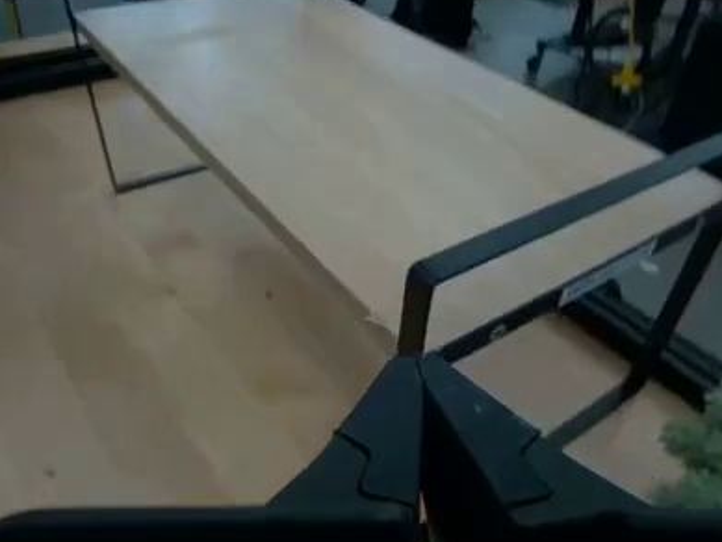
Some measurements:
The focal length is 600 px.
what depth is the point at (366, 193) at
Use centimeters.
27 cm.
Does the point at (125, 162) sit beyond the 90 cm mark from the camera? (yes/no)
No.
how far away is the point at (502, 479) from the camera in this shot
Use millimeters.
63 mm.
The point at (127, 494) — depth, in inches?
12 in.
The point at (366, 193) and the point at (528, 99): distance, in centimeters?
15 cm.
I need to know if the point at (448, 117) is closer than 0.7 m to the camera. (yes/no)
Yes.
